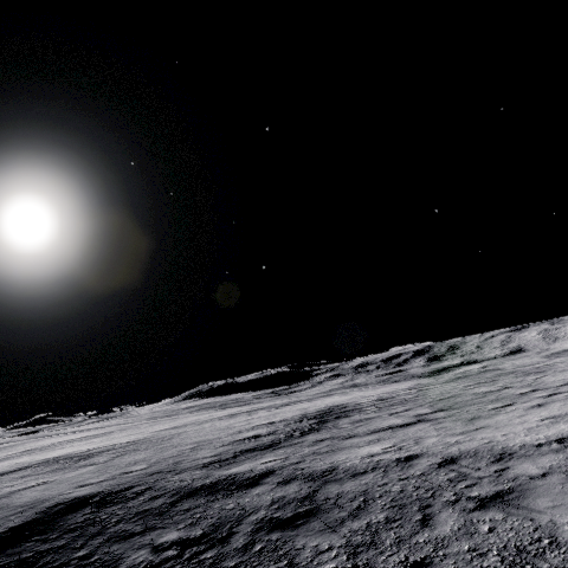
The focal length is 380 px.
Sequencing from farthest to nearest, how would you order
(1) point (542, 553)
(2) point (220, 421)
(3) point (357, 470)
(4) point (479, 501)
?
1. (2) point (220, 421)
2. (3) point (357, 470)
3. (4) point (479, 501)
4. (1) point (542, 553)

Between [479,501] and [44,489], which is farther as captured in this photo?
[44,489]

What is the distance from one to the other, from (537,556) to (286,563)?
153 inches

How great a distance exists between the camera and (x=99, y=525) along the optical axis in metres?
9.70

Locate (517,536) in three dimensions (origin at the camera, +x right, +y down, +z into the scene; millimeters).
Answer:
(3585, 3925, 5517)

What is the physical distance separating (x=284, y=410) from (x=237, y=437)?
33.5ft

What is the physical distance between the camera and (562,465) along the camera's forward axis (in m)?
7.19

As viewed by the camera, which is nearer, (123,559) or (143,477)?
(123,559)

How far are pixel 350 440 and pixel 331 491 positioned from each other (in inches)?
165

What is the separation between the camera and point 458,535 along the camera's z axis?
5.91m

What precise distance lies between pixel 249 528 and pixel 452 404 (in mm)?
11071

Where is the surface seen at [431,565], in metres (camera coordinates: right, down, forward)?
(2.23, 4.30, 5.39)

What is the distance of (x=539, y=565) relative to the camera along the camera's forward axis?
15.9 feet

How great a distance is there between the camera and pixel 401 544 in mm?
6046

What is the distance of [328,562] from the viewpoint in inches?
238

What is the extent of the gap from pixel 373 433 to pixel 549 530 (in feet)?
25.2

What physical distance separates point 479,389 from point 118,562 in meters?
16.8

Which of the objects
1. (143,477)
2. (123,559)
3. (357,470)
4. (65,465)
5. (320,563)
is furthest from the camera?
(65,465)

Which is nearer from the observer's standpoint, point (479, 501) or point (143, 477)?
point (479, 501)

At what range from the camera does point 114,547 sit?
8383 millimetres

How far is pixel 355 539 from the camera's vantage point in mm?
6513

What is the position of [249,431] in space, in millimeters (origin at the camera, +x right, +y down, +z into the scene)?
(-1834, 7923, 19247)

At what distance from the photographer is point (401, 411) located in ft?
53.8
